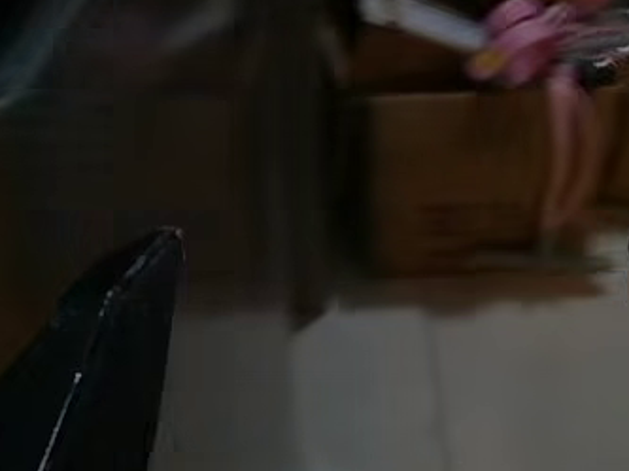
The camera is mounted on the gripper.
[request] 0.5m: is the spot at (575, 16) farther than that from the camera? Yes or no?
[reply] Yes
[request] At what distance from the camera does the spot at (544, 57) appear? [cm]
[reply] Around 98.9cm.
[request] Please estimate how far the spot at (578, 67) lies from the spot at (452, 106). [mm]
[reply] approx 199mm
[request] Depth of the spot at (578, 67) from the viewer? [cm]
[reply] The depth is 102.9cm.
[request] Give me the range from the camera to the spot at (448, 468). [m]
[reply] That's 0.966m.
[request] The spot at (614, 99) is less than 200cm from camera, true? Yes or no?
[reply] Yes
